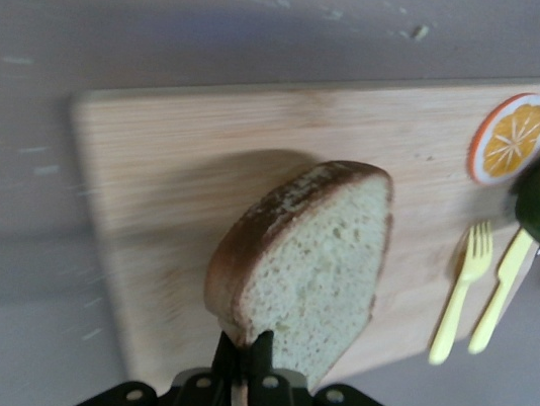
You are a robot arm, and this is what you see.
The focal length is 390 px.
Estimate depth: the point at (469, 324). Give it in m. 0.349
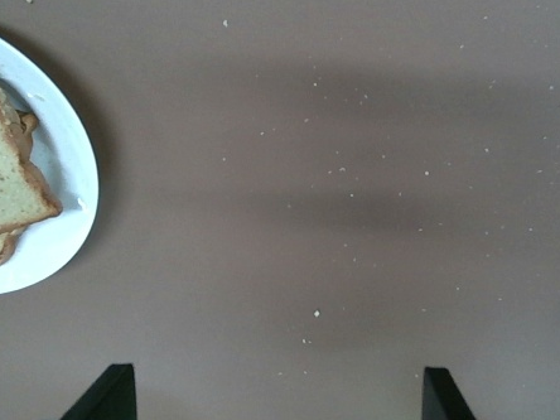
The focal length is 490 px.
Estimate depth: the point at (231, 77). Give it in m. 0.367
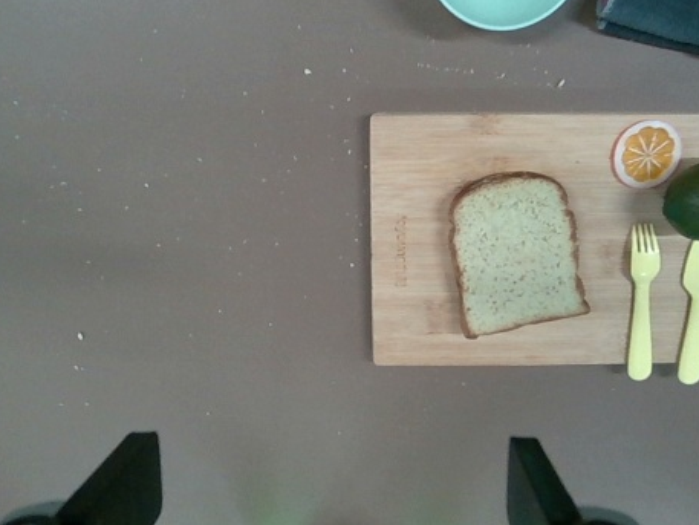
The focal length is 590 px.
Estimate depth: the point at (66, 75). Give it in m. 0.503
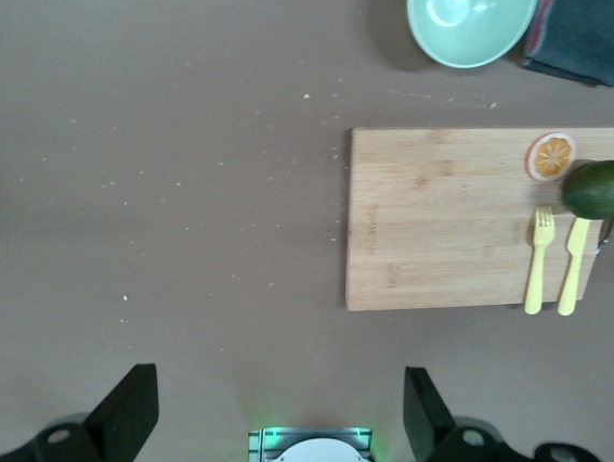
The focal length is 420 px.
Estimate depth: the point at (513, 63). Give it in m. 0.452
